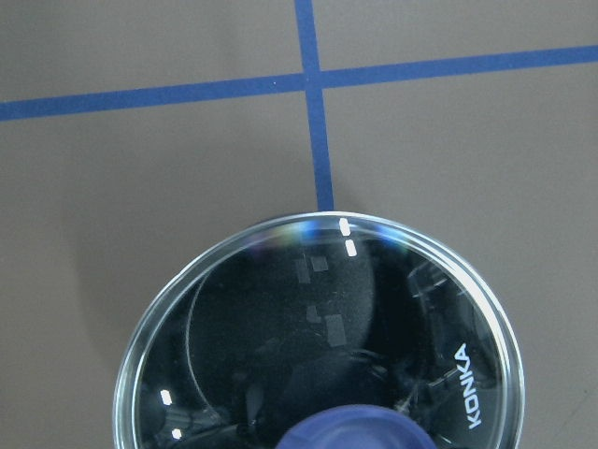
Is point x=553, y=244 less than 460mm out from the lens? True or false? True
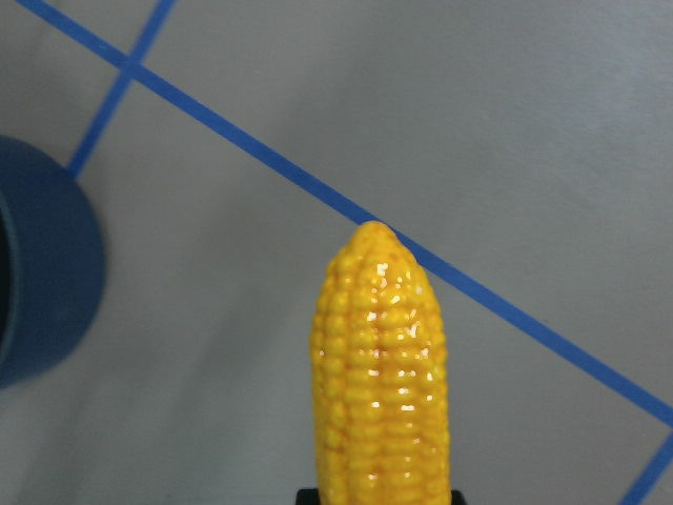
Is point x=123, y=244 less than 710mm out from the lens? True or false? True
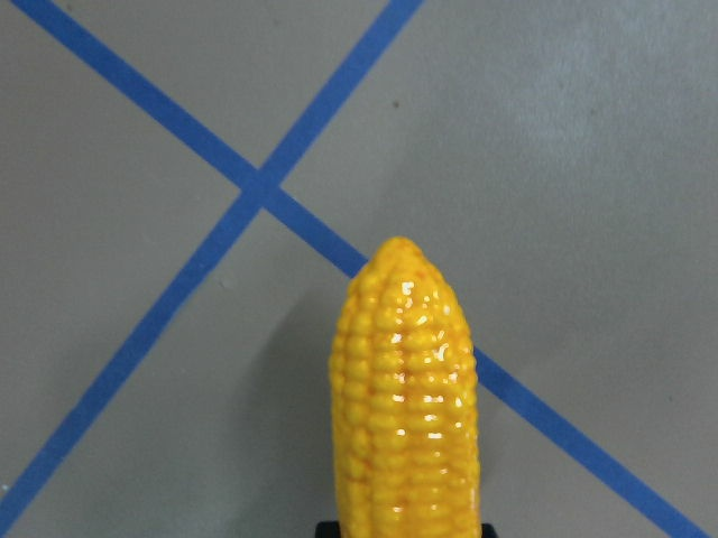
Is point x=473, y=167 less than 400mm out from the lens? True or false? True
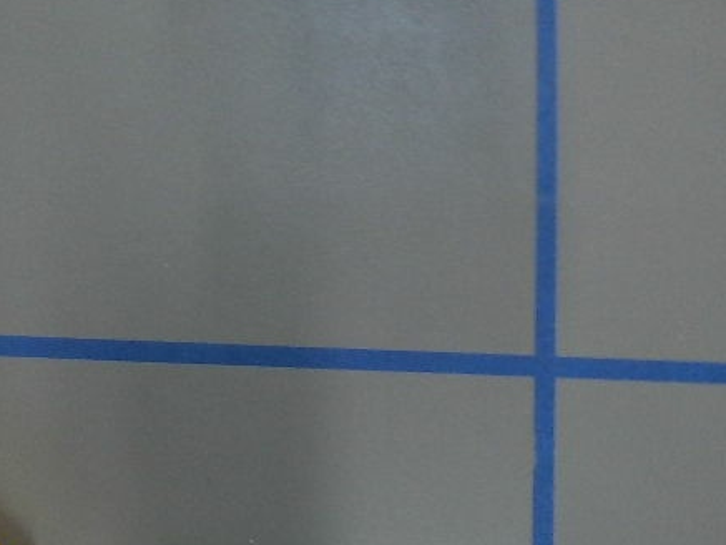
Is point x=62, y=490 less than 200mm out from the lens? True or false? False
